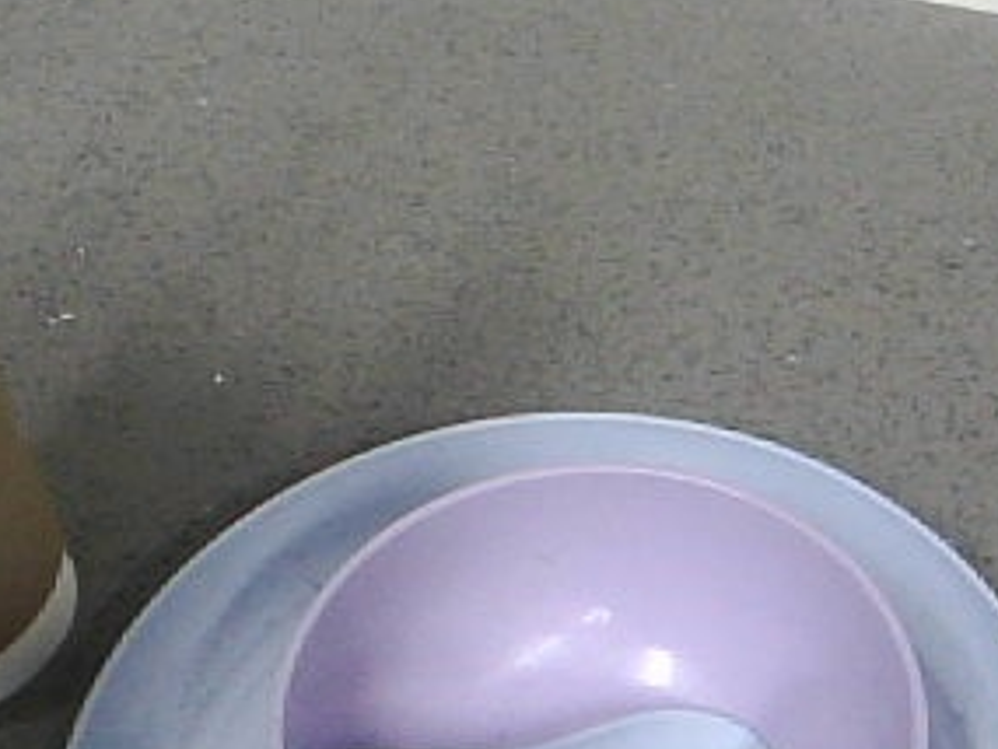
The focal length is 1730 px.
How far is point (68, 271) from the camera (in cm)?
54.3
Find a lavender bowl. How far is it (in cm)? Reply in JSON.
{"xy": [541, 603], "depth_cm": 40.8}
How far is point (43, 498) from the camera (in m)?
0.393
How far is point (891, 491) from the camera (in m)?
0.475
